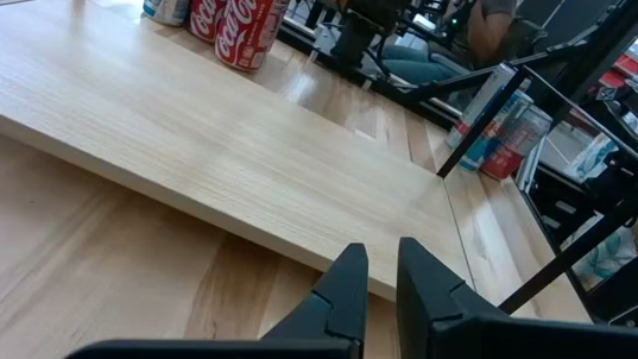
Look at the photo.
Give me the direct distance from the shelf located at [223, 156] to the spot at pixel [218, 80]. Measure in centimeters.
Just about 11.8 cm.
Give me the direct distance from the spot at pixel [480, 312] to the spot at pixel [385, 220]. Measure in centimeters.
Just about 24.3 cm.
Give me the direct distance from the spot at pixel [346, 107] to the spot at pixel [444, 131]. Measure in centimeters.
Just about 24.3 cm.
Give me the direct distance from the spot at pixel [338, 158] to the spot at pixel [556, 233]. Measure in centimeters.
Just about 70.3 cm.
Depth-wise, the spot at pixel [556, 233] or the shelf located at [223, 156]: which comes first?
That would be the shelf located at [223, 156].
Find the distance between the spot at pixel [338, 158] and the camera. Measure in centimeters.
I'd estimate 34.8 cm.
